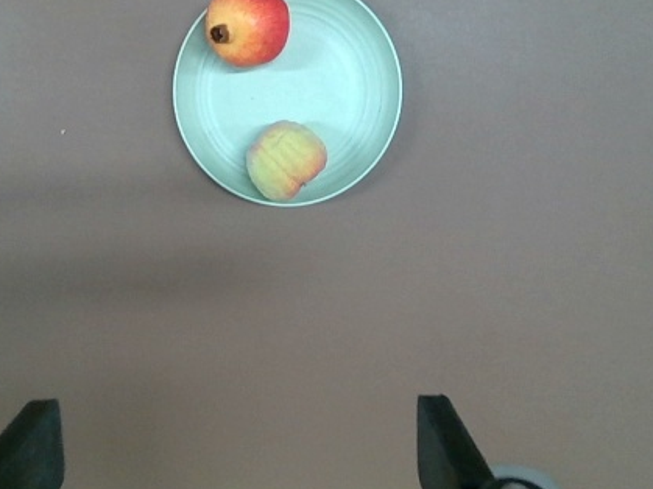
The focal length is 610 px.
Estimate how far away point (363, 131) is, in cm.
61.2
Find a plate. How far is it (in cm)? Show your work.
Pixel: (332, 81)
Edge pixels: (173, 91), (401, 91)
Size in pixels = 401 - 173 = 228 px
True size ≈ 22.6 cm
Depth = focal length · true size / size in pixels = 610 · 22.6 / 228 = 60.5 cm
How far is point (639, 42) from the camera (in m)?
0.596
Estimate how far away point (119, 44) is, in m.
0.616
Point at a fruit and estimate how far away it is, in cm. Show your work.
Pixel: (247, 14)
Edge pixels: (206, 24), (289, 24)
Size in pixels = 289 - 206 = 83 px
True size ≈ 7.4 cm
Depth = focal length · true size / size in pixels = 610 · 7.4 / 83 = 54.4 cm
